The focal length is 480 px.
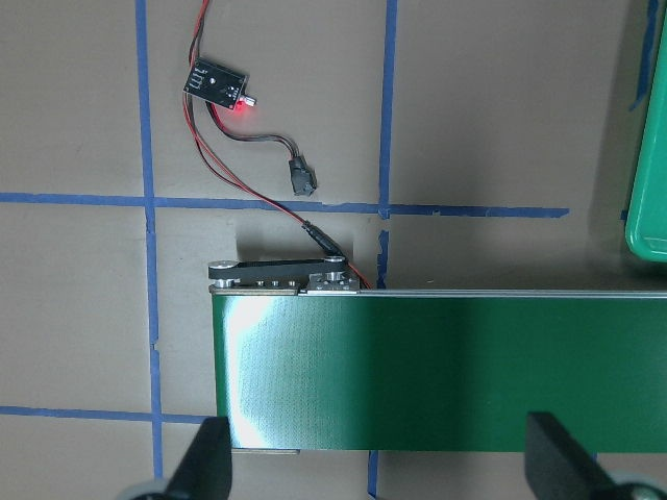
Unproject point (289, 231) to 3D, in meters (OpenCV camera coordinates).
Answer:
(-0.050, -0.018, 0.494)

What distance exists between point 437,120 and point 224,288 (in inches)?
10.19

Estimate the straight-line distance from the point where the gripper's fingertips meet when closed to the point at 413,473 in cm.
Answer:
42.7

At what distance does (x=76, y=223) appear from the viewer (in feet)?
1.64

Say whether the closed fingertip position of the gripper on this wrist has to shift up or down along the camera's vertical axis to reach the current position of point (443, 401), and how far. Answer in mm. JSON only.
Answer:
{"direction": "down", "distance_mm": 81}

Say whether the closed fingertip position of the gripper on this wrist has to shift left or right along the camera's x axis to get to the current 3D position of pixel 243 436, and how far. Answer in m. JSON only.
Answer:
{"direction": "left", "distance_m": 0.100}

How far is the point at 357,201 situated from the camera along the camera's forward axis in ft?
1.60

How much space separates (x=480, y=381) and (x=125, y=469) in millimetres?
408

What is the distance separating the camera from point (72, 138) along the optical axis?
484mm

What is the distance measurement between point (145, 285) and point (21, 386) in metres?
0.19

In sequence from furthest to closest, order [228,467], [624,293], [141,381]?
[141,381], [624,293], [228,467]

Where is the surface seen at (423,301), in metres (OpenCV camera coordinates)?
(0.076, 0.046, 0.427)

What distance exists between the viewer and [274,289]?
1.418ft

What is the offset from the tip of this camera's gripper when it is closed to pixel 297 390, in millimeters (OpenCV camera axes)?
(-49, 71, 282)

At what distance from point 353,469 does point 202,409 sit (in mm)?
180

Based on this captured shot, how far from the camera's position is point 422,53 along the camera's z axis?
461 millimetres

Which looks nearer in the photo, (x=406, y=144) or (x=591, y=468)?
(x=591, y=468)

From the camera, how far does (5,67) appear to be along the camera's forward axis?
1.553 ft

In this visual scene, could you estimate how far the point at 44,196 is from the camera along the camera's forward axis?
0.49 meters

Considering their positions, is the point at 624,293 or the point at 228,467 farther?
the point at 624,293

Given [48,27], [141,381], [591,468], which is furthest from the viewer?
[141,381]

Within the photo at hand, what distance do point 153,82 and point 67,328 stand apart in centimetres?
27.7

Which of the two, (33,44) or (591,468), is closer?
(591,468)

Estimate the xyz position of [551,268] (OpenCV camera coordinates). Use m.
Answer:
(0.219, 0.020, 0.493)

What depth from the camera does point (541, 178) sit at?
18.82 inches

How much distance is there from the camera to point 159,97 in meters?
0.47

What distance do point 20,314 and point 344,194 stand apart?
1.220ft
